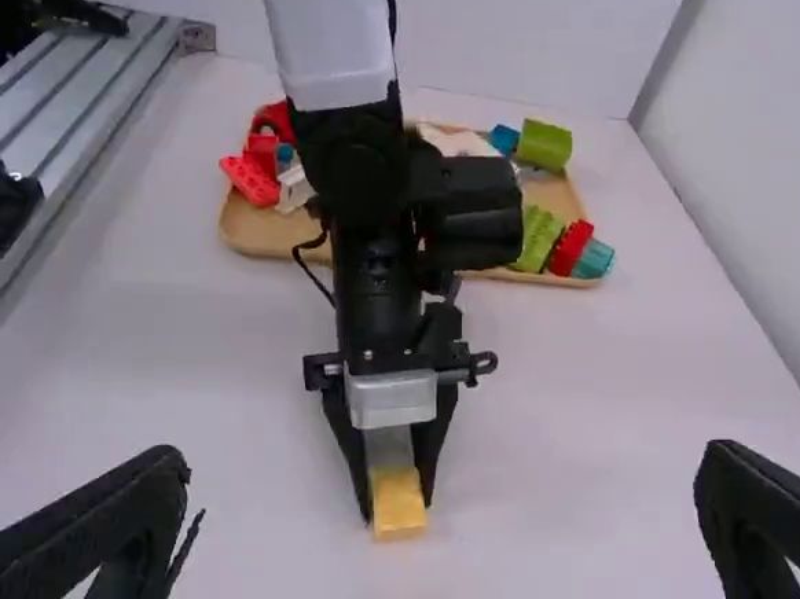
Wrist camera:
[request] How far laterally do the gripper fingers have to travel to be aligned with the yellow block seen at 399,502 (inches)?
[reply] Left by 1.1in.
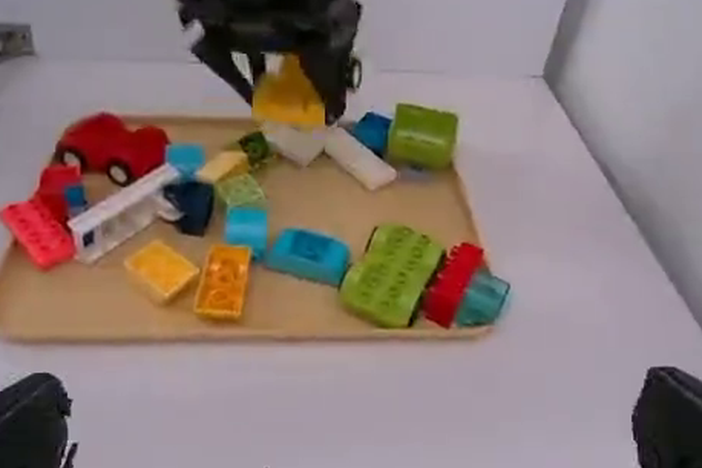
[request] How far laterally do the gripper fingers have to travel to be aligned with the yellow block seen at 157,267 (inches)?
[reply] Left by 5.7in.
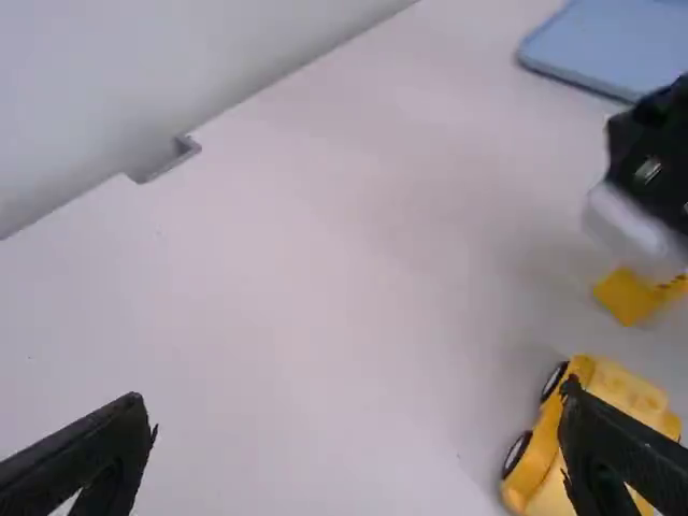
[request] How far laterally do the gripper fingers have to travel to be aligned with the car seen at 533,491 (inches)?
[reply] Right by 3.2in.
